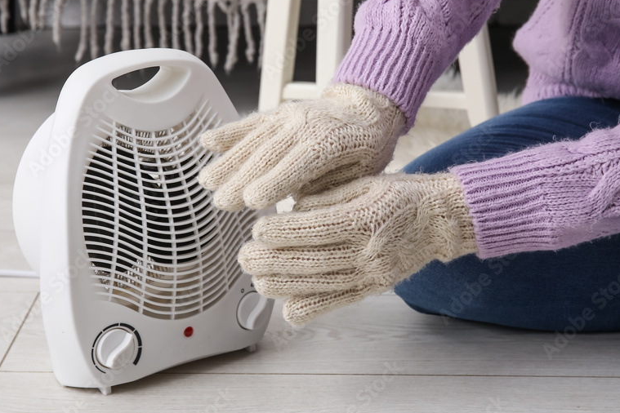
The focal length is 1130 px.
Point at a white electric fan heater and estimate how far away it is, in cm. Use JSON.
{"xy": [134, 225], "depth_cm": 88.3}
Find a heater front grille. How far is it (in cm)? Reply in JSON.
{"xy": [157, 219], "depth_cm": 89.8}
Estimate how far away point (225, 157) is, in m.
0.833
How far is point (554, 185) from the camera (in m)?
0.832
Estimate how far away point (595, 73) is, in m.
1.043
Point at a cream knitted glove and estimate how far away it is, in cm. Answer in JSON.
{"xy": [357, 242], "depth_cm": 81.3}
